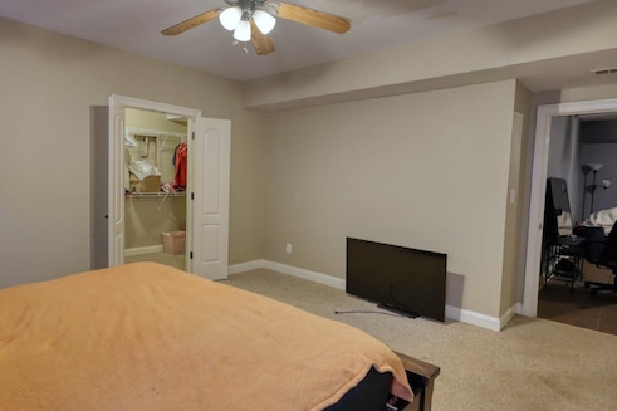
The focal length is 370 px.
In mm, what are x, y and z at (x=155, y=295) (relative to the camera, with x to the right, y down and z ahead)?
(-789, 462, 1824)

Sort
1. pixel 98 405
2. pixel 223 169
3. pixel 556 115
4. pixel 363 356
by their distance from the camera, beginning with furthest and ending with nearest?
1. pixel 223 169
2. pixel 556 115
3. pixel 363 356
4. pixel 98 405

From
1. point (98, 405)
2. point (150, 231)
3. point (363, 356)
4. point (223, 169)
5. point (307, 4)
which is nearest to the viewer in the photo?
point (98, 405)

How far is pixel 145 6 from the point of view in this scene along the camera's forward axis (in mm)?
2586

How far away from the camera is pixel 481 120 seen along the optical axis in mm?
3420

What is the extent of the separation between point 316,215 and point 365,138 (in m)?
1.12

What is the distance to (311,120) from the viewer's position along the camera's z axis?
4573 millimetres

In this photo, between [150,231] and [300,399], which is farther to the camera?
[150,231]

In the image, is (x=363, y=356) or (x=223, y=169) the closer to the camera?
(x=363, y=356)

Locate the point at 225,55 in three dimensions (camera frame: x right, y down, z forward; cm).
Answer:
(-85, -151, 364)

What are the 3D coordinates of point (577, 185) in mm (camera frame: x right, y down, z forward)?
(4973, -382, 7375)

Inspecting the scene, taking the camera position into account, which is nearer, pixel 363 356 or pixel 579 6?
pixel 363 356

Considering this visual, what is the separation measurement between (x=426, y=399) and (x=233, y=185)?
365 cm

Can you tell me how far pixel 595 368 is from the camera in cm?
281

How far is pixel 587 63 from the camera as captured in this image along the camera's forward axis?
112 inches

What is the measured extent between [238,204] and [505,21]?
3.38m

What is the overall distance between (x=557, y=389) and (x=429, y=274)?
1215 millimetres

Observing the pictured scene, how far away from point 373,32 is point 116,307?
2761mm

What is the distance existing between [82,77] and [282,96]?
2061mm

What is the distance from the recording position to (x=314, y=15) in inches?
85.0

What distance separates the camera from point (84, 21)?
2814mm

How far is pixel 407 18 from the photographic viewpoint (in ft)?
9.21

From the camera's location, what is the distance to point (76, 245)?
3248 mm
